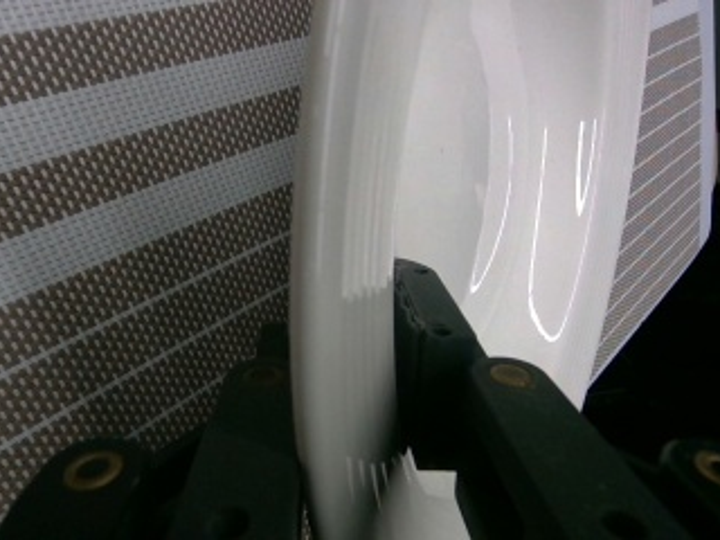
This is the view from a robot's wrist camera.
Please report the distance between the lens and the surface at <365, 147>. -> 5.9 centimeters
Where along the depth axis is the surface at <505, 428>, counting from the camera? -> 6.4 centimeters
Report the point-to-point distance between the surface at <334, 478> and the surface at <30, 329>. -> 6.8 centimeters
Determine the distance from the surface at <505, 428> to the surface at <365, 147>. -> 3.9 centimeters
Range to the surface at <520, 257>? -> 19.2 centimeters
